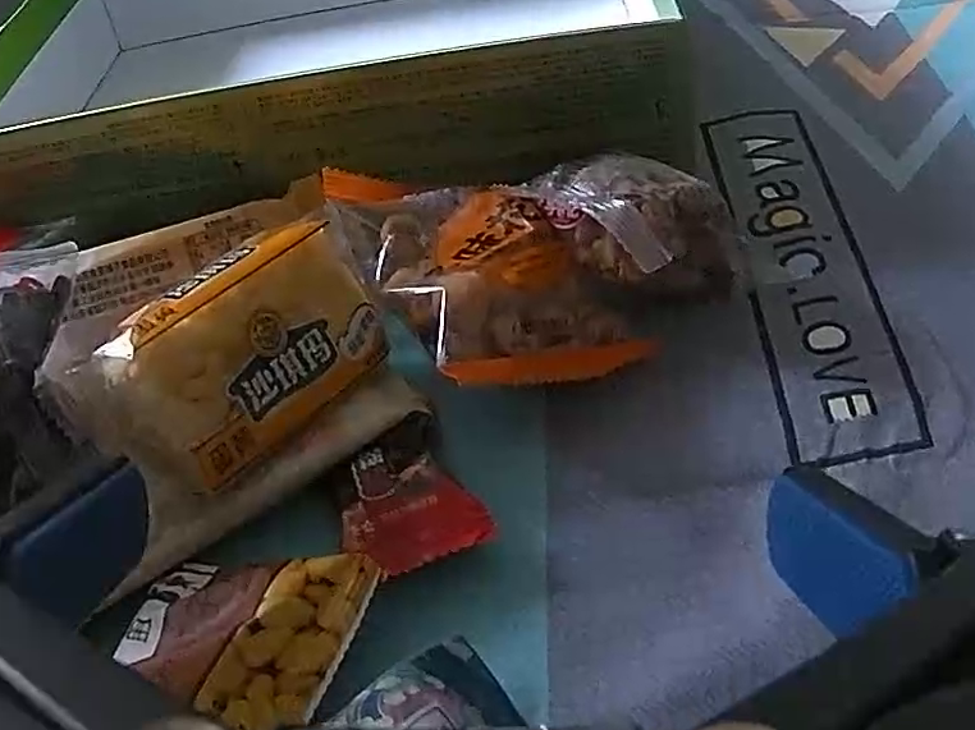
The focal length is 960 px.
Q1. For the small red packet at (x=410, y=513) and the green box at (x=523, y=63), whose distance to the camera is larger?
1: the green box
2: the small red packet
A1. 1

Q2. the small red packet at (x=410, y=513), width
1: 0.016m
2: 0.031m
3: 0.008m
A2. 2

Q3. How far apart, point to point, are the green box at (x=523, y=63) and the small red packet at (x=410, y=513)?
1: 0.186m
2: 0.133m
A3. 2

